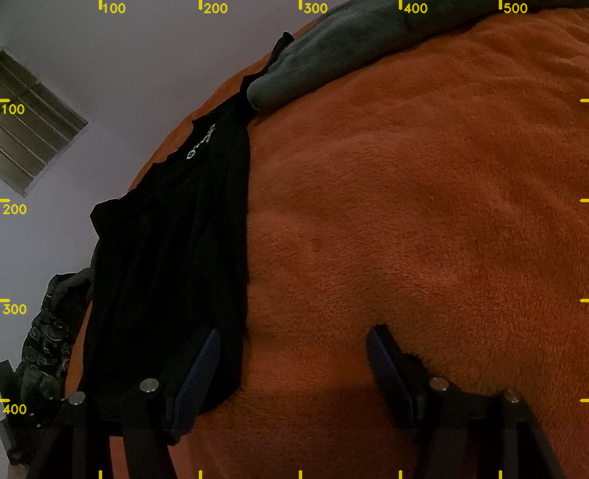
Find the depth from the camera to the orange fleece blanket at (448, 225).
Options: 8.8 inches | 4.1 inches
4.1 inches
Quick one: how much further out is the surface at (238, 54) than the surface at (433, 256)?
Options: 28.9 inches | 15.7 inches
28.9 inches
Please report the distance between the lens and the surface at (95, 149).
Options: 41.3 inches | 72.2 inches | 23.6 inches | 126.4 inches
41.3 inches
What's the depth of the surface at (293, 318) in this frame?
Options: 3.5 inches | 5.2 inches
5.2 inches
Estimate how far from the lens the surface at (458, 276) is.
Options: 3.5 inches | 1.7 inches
3.5 inches
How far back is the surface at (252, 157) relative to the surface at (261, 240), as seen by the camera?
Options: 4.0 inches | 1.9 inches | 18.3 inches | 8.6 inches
4.0 inches
